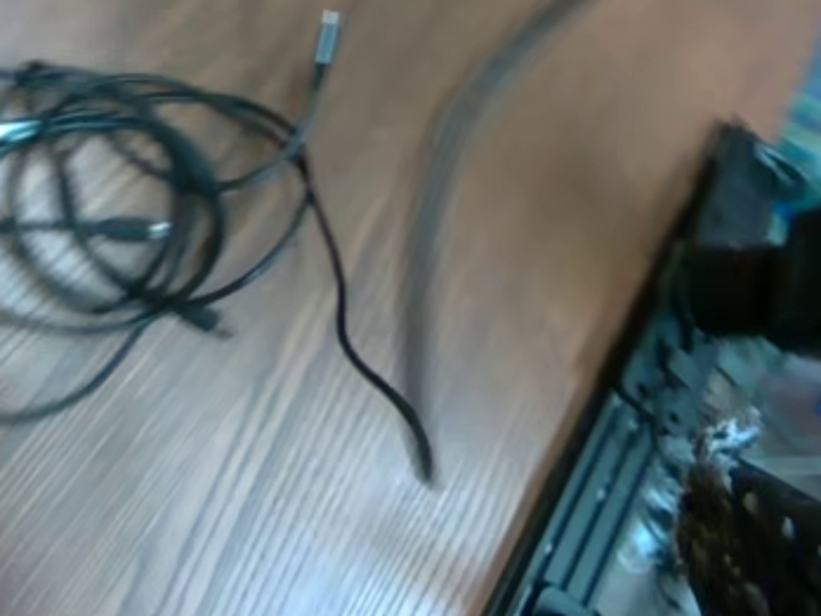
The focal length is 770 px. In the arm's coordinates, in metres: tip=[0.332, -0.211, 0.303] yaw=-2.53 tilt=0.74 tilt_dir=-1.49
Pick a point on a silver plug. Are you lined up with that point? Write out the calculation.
Silver plug: at (326, 31)
Going straight down, the gripper lands at: (40, 371)
Gap right in the picture ~ 0.153 m
Gap up in the picture ~ 0.203 m
Picture right, in the arm's axes = (cos(yaw), sin(yaw)) = (cos(-2.53), sin(-2.53)) = (-0.819, -0.574)
Picture up, in the arm's axes = (-sin(yaw), cos(yaw)) = (0.574, -0.819)
Move = gap right * picture right + gap up * picture up = 0.153 * (-0.819, -0.574) + 0.203 * (0.574, -0.819) = (-0.009, -0.254) m
New position = tip + move = (0.332, -0.211) + (-0.009, -0.254) = (0.323, -0.465) m
Distance to move = sqrt((-0.009)**2 + (-0.254)**2) = 0.254 m
Lined up (within 0.02 m)? 0.254 >= 0.02, so no
